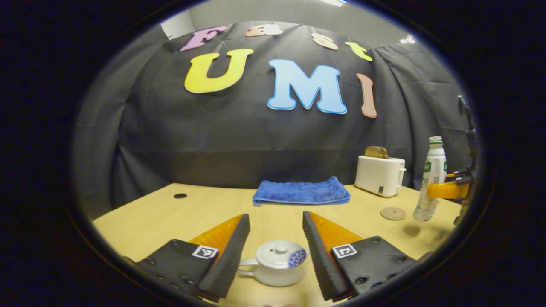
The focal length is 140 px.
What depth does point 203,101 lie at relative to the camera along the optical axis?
515mm

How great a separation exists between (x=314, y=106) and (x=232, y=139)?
15.42 inches

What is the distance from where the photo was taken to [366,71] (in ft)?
1.77

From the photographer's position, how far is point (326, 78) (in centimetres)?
53.6

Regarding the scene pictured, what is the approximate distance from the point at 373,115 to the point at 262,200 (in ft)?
2.45

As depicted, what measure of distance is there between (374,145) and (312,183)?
430 millimetres

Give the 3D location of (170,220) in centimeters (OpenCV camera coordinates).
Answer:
(-29.8, 20.7, 26.7)

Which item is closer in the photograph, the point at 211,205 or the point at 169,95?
the point at 211,205

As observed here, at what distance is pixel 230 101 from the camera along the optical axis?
52.6 cm

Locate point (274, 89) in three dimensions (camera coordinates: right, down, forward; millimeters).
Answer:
(2, -336, 531)

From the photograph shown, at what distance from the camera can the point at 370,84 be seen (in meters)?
0.55

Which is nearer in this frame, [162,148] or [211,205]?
[211,205]

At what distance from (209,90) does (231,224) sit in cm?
63.1

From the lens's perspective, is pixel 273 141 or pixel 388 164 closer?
pixel 388 164

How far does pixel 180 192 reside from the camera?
0.48 meters

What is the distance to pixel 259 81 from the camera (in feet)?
1.71

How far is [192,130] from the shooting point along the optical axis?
53.0cm
